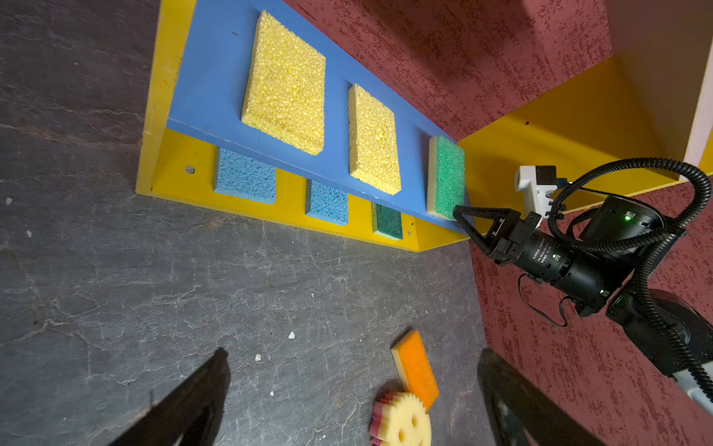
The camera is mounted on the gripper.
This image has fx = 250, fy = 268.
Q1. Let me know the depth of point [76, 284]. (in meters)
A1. 0.222 meters.

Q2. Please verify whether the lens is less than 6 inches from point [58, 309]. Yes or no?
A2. No.

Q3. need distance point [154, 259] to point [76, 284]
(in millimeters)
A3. 57 millimeters.

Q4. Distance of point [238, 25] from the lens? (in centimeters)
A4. 23.9 centimeters.

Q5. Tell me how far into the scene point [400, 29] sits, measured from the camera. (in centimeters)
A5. 47.6 centimeters.

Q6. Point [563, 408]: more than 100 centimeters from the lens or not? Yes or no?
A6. No.

